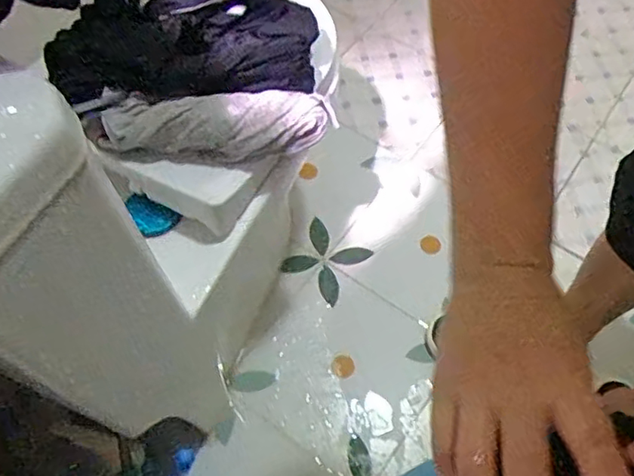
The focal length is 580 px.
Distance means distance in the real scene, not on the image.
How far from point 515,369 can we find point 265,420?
28.76 inches

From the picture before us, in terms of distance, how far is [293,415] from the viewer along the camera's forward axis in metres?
0.97

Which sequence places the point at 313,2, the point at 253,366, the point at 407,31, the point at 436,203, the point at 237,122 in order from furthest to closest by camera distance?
the point at 407,31 > the point at 436,203 > the point at 253,366 > the point at 313,2 > the point at 237,122

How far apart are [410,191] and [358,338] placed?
334 millimetres

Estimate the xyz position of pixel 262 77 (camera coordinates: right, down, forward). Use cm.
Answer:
(-6.4, -18.9, 68.8)

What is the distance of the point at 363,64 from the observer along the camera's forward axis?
4.457ft

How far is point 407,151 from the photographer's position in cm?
125.0

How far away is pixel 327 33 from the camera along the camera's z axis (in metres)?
0.79

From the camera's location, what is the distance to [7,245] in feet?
1.10

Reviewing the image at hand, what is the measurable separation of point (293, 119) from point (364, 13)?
875 mm

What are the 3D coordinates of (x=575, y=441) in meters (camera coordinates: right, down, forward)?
(0.118, 0.093, 0.262)

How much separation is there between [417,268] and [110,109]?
25.58 inches

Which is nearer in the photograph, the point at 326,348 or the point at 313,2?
the point at 313,2

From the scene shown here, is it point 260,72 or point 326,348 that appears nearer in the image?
point 260,72

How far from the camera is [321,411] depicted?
971mm

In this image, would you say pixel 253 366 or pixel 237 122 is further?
pixel 253 366

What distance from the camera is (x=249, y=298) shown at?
3.432 ft

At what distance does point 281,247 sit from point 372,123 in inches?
15.22

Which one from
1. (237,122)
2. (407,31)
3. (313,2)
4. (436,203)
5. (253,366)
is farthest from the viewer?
(407,31)

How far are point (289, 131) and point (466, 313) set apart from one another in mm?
378

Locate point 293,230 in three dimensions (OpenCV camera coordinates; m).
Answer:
(-0.044, -0.014, 1.126)

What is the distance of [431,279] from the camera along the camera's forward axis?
1085 mm

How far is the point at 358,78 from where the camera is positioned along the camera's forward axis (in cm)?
132.1
